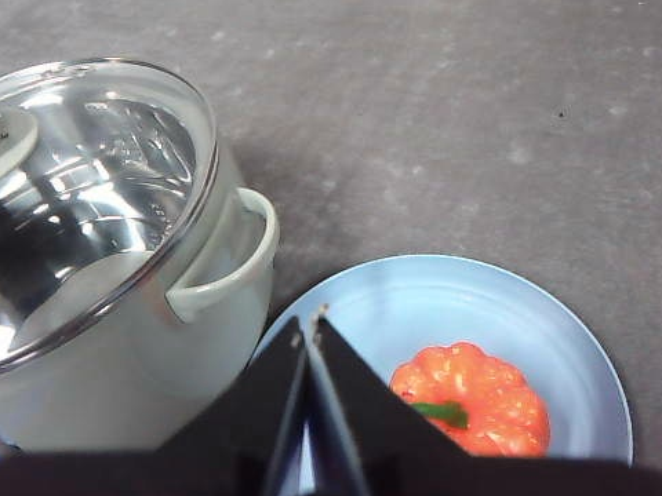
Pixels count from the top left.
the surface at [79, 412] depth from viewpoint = 28.3 cm
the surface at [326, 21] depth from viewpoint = 64.4 cm
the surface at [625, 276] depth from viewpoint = 38.6 cm
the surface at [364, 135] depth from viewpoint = 51.4 cm
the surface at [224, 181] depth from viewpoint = 31.5 cm
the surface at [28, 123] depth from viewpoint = 30.3 cm
